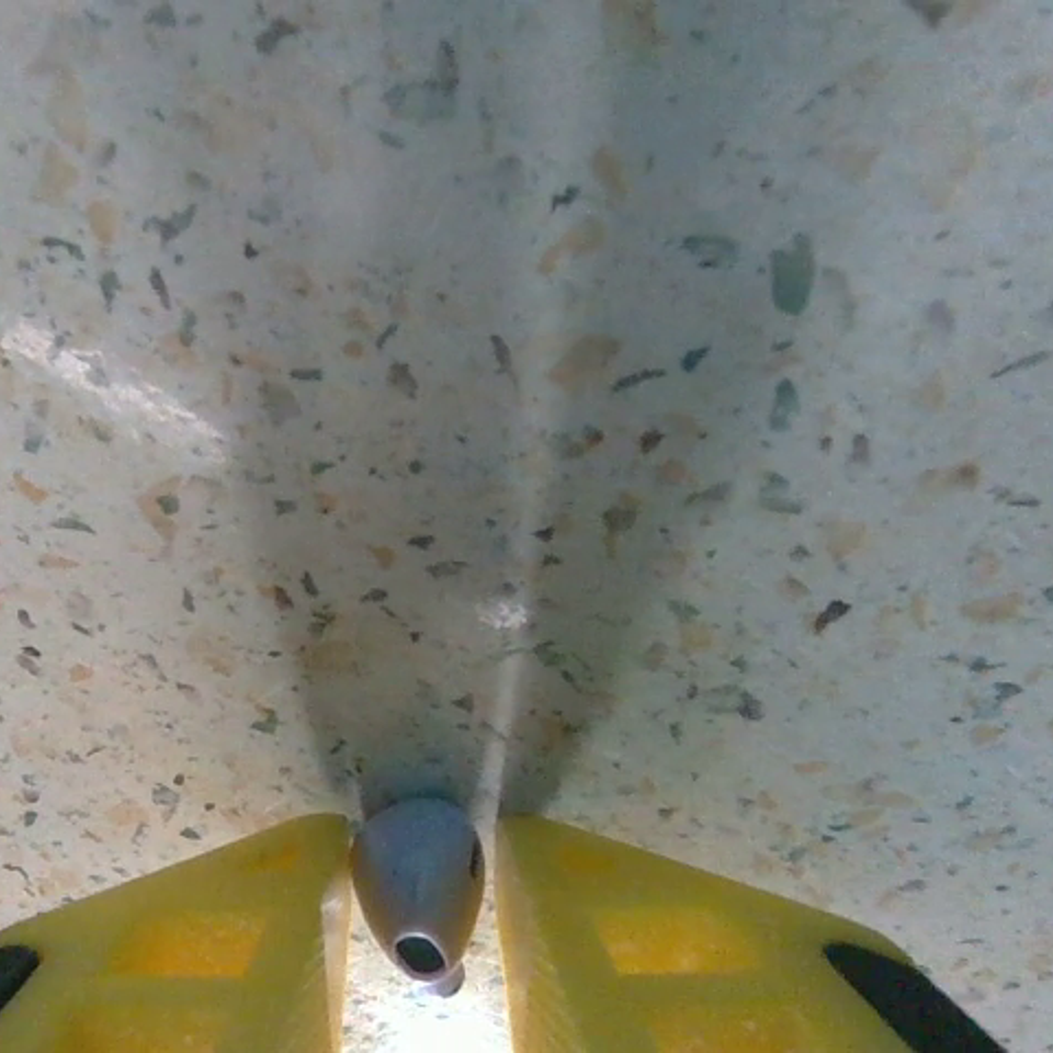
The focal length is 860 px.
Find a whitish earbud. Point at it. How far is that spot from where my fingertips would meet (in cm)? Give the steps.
Where the fingertips would meet: pixel (421, 854), depth ≈ 9.3 cm
Whitish earbud: pixel (417, 854), depth ≈ 8.1 cm
Forward = object depth − fingertip depth = 8.1 − 9.3 = -1.2 cm
Right of the fingertips ≈ -0.1 cm
Down from the fingertips ≈ -0.5 cm
Straight-line distance = √(forward² + right² + down²) = √((-1.2)² + (-0.1)² + (-0.5)²) = 1.3 cm
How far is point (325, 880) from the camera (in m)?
0.075
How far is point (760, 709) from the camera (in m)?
0.078
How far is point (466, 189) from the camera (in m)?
0.057
